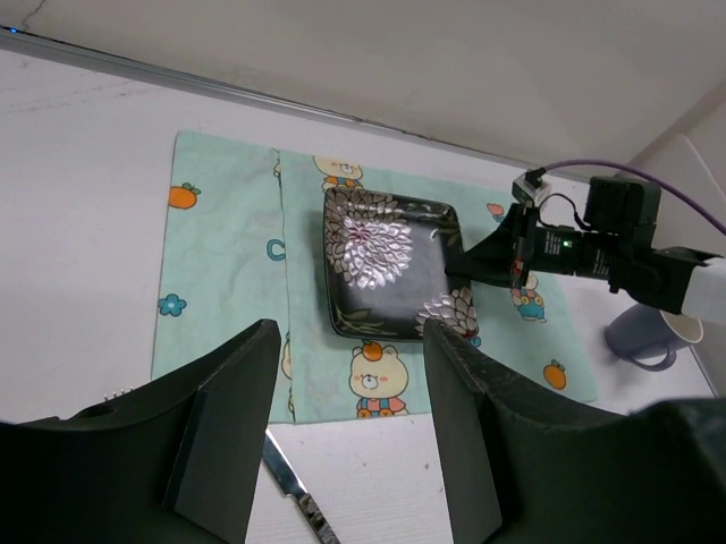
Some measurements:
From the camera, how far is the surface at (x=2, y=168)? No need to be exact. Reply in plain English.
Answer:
Depth: 0.44 m.
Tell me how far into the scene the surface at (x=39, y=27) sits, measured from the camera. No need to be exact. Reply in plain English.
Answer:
Its depth is about 0.53 m.
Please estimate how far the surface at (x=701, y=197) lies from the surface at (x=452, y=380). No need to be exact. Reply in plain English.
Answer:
They're about 0.95 m apart.
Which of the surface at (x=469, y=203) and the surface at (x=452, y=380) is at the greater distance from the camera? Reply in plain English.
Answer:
Probably the surface at (x=469, y=203).
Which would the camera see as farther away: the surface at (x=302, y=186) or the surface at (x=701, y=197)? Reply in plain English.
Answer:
That's the surface at (x=701, y=197).
